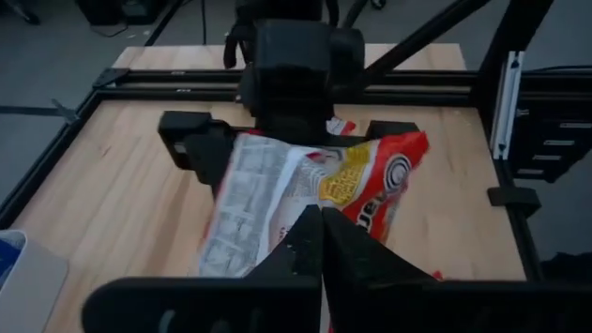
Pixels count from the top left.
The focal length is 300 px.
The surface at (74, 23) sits 259.5 cm from the camera.
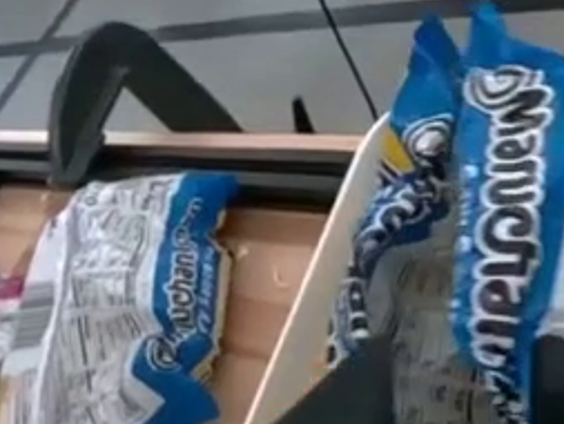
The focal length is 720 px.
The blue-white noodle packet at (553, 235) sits 10.5 cm from the camera.
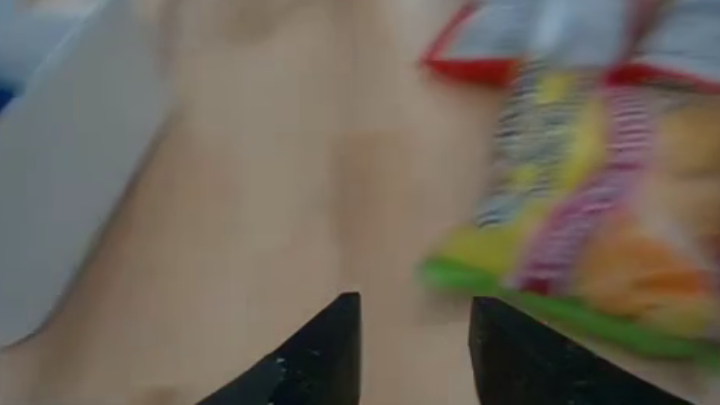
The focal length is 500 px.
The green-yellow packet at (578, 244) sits 18.8 cm from the camera.
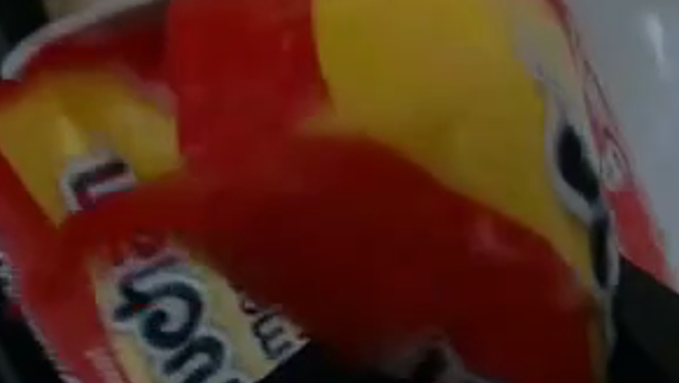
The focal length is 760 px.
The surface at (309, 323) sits 6.6 cm from the camera.
